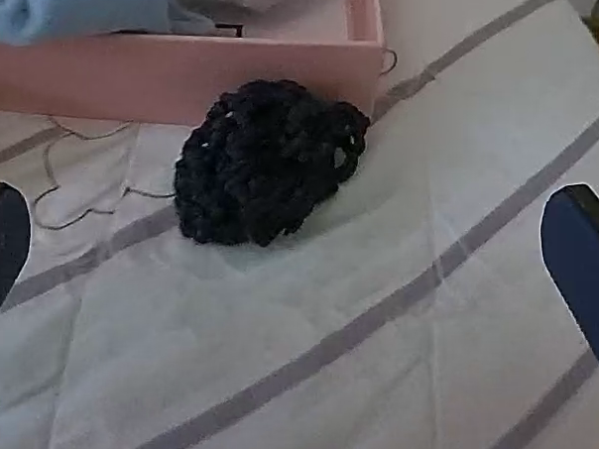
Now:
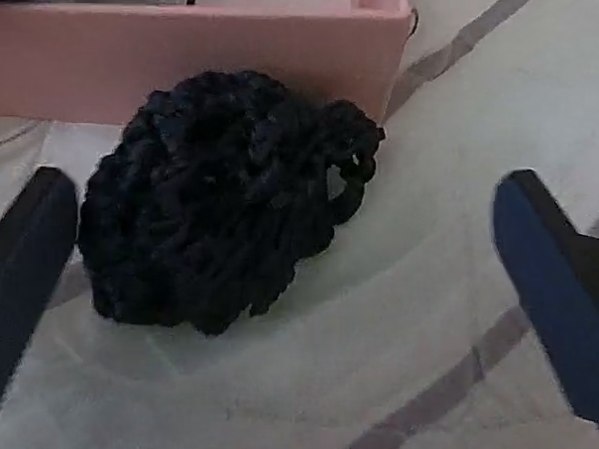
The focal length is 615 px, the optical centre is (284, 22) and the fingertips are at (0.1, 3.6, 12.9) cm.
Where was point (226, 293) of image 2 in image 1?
[270, 215]
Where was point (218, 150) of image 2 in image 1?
[268, 125]
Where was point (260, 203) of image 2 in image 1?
[292, 157]
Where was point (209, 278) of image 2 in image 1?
[260, 203]
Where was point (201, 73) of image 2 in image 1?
[254, 81]
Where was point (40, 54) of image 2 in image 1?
[143, 70]
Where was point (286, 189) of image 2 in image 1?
[308, 150]
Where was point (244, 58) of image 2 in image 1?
[280, 72]
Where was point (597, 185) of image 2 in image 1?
[521, 168]
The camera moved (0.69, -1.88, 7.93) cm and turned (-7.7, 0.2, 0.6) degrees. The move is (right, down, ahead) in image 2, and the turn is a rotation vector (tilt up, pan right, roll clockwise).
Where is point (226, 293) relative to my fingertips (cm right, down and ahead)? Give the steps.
In image 1: (270, 215)
Lens distortion: noticeable, but triangulation still works here
Without the rotation = (270, 215) rotated by (7.7, -0.2, -0.6) degrees = (270, 128)
Parallax in y = 128 - 293 = -165 px
Pixels from centre = 128 - 22 = 106 px
Depth = (focal length * move down - pixels from centre * move ahead) / parallax = (615 * (-1.88) - 106 * 7.93) / (-165) = (-1156.2 - 840.58) / (-165) = -1996.78 / (-165) = 12.1 cm
Right of the camera ~ -1.2 cm
Down from the camera ~ 5.8 cm
Offset = (right, down, depth) - fingertips = (-1.2, 5.8, 12.1) - (0.1, 3.6, 12.9) = (-1.3, 2.2, -0.8) cm
Would the fingertips close on that exact spot? no
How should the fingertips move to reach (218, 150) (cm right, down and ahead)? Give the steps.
In image 1: (268, 125)
Lens distortion: small
Without the rotation = (268, 125) rotated by (7.7, -0.2, -0.6) degrees = (267, 42)
Parallax in y = 42 - 150 = -108 px
Pixels from centre = 42 - 22 = 20 px
Depth = (focal length * move down - pixels from centre * move ahead) / parallax = (615 * (-1.88) - 20 * 7.93) / (-108) = (-1156.2 - 158.6) / (-108) = -1314.8 / (-108) = 12.2 cm
Right of the camera = (x - centre x) * depth / focal length = (218 - 284) * 12.2 / 615 = -1.3 cm
Down from the camera = (y - centre y) * depth / focal length = (150 - 22) * 12.2 / 615 = 2.5 cm
Offset = (right, down, depth) - fingertips = (-1.3, 2.5, 12.2) - (0.1, 3.6, 12.9) = (-1.4, -1.1, -0.7) cm
Would the fingertips close on that exact spot? maybe
